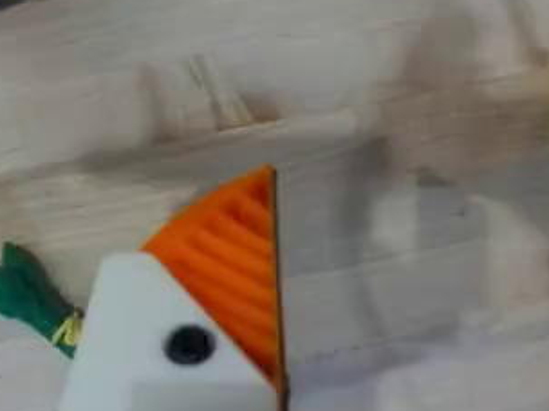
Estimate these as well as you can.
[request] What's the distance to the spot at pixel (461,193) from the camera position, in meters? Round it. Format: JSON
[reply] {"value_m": 0.40}
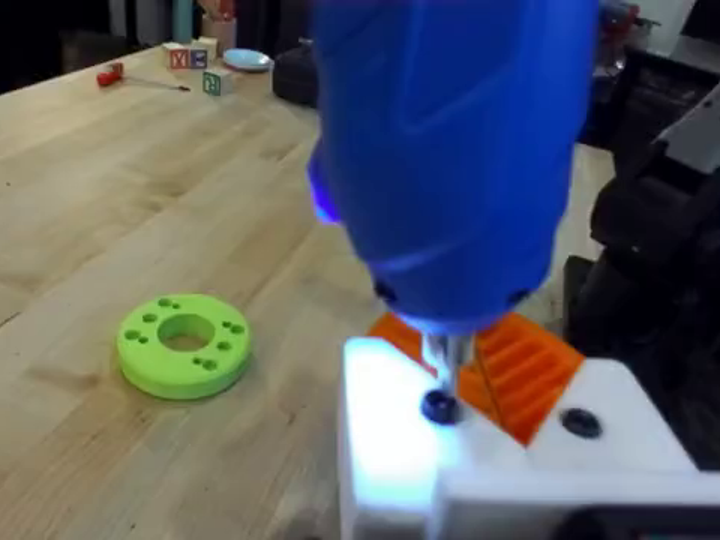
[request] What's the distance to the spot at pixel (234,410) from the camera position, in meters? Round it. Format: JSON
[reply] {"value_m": 0.34}
